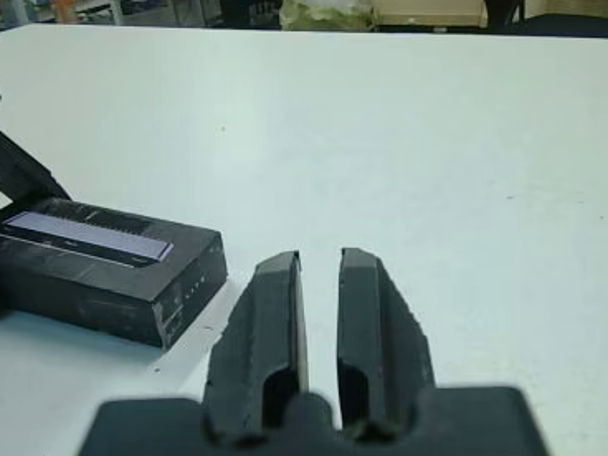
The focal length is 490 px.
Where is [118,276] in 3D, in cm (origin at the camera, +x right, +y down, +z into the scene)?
(-7.5, 2.0, 20.1)

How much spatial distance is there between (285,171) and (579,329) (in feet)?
0.679

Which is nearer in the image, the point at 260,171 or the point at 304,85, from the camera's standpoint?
the point at 260,171

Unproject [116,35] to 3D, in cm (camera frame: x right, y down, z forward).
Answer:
(-27.1, -27.7, 75.8)

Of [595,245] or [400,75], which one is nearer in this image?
[595,245]

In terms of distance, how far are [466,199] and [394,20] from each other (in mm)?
2536

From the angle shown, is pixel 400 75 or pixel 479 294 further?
pixel 400 75

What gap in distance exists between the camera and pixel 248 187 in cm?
31.9

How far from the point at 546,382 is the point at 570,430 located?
0.068 ft

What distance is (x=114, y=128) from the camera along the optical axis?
429 millimetres

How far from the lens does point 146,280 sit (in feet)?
0.650

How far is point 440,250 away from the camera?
245mm

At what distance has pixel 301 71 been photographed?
1.767 ft

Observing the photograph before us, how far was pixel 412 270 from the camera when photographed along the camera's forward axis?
9.17 inches

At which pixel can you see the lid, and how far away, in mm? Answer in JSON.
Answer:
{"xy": [91, 258], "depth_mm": 212}

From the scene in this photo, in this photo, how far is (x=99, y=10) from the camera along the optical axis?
4.158 m

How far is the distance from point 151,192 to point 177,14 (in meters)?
4.236

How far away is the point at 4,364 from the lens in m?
0.197
